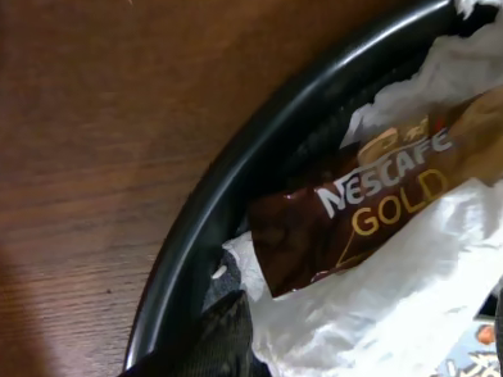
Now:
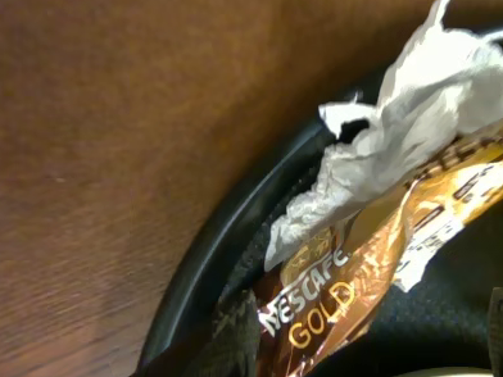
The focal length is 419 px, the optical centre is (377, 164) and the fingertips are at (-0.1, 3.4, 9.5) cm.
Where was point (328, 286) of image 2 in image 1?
[417, 172]
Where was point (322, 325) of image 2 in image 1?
[398, 214]
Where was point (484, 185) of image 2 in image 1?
out of view
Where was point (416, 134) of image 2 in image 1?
out of view
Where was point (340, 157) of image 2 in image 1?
[453, 49]
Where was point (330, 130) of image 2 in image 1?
[460, 6]
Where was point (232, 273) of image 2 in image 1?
[292, 157]
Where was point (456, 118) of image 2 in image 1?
out of view
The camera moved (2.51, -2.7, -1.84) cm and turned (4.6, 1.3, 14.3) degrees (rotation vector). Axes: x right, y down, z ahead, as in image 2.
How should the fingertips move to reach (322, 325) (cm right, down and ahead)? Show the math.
In image 1: (398, 214)
Lens distortion: small
Corrected for the turn = (398, 214) rotated by (-4.6, -1.3, -14.3) degrees = (405, 242)
Parallax in x = 405 - 322 = 83 px
Pixels from centre = 405 - 377 = 28 px
Depth = (focal length × move right - pixels from centre × move ahead) / parallax = (419 × 2.51 - 28 × (-1.84)) / 83 = (1051.69 - (-51.52)) / 83 = 1103.21 / 83 = 13.3 cm
Right of the camera = (x - centre x) × depth / focal length = (322 - 377) × 13.3 / 419 = -1.7 cm
Down from the camera = (y - centre y) × depth / focal length = (325 - 164) × 13.3 / 419 = 5.1 cm
Offset = (right, down, depth) - fingertips = (-1.7, 5.1, 13.3) - (-0.1, 3.4, 9.5) = (-1.6, 1.7, 3.8) cm
Between the fingers? no
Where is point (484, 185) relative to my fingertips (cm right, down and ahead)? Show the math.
In image 1: out of view, so can't triangulate
Estimated depth ≈ 12.5 cm
Right of the camera = (x - centre x) × depth / focal length = (484 - 377) × 12.5 / 419 = 3.2 cm
Down from the camera = (y - centre y) × depth / focal length = (185 - 164) × 12.5 / 419 = 0.6 cm
Offset = (right, down, depth) - fingertips = (3.2, 0.6, 12.5) - (-0.1, 3.4, 9.5) = (3.3, -2.8, 3.0) cm
Between the fingers? no
